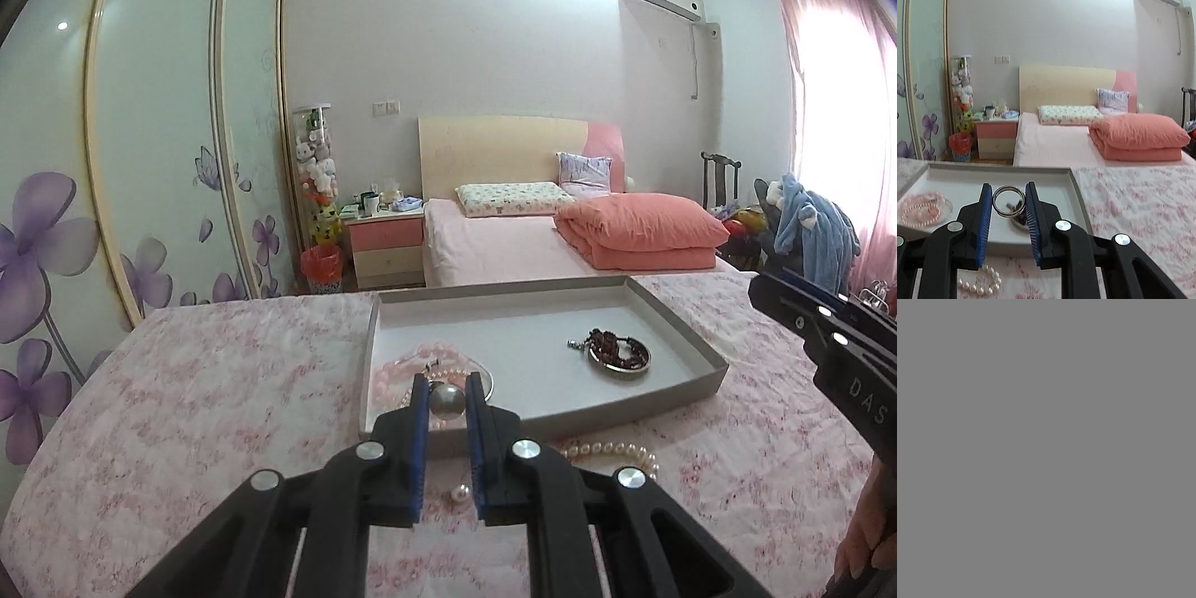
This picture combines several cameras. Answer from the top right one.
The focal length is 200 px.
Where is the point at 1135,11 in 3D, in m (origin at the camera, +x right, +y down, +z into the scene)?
(1.344, -1.818, 1.992)

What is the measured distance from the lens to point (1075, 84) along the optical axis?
2.238 metres

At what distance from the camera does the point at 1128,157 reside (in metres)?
1.240

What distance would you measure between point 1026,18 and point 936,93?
1403mm

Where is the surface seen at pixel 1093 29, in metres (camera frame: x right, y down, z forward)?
(0.657, -1.464, 2.070)

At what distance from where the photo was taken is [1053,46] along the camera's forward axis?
2121 millimetres

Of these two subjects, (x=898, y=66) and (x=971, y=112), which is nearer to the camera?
(x=898, y=66)

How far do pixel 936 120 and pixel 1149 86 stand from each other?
9.148 feet

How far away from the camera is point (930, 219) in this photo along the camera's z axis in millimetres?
268

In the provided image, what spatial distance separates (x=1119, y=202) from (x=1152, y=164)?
102.7 cm

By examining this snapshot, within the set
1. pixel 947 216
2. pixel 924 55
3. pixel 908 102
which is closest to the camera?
pixel 947 216

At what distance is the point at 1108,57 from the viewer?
2.213 metres

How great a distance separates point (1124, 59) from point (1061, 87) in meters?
0.978

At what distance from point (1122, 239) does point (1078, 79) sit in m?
2.347

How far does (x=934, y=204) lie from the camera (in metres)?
0.299

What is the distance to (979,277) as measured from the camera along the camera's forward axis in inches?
7.89

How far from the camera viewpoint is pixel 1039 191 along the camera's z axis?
15.58 inches

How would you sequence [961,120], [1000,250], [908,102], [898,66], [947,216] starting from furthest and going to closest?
1. [961,120]
2. [908,102]
3. [898,66]
4. [947,216]
5. [1000,250]

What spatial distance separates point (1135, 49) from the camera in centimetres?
218.8

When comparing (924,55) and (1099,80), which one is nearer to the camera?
(924,55)

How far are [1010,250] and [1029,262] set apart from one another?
34 mm

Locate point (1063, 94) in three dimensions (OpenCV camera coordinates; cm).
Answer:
(21.4, -64.3, 226.6)

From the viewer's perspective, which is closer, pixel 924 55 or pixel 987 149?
pixel 924 55
